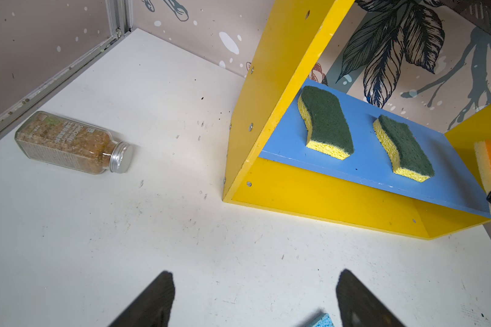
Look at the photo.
Question: Determine if the blue board near (453, 189) sits right or left of the bottle in the picture.
Answer: right

Question: Horizontal direction for moving the green-topped sponge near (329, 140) to the blue board near (453, 189)? (left/right)
Answer: right

